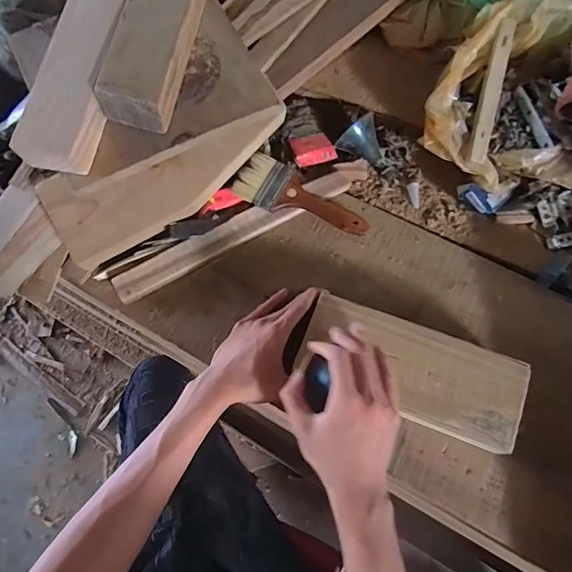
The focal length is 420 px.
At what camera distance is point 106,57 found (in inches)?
18.06

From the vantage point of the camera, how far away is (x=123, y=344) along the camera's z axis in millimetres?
883

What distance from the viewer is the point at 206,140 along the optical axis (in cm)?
51.9

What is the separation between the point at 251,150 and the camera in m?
0.553

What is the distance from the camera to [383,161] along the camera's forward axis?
23.93 inches

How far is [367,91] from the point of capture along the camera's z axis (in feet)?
2.011

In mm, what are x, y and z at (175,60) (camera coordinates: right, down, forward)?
(-124, -252, 470)

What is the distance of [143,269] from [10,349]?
2.870 feet

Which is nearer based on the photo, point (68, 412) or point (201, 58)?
point (201, 58)

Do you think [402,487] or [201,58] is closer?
[402,487]

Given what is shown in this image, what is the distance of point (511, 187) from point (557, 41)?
0.194m

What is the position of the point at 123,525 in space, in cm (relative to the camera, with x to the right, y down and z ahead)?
(-14.7, 21.8, 37.3)

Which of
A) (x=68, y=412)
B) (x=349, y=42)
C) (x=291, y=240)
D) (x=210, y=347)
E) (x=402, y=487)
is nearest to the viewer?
(x=402, y=487)

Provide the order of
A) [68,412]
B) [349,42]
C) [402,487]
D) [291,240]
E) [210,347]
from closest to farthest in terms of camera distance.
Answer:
[402,487] → [210,347] → [291,240] → [349,42] → [68,412]

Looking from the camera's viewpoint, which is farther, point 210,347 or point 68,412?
point 68,412

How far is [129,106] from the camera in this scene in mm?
450

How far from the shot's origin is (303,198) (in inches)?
22.24

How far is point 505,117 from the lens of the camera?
1.826 feet

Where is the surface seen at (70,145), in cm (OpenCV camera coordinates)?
(-22.2, -14.4, 42.9)

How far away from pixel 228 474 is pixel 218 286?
0.860 feet

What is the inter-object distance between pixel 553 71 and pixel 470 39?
12.8cm

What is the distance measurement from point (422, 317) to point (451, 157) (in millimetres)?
212

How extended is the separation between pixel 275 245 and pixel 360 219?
0.391 feet
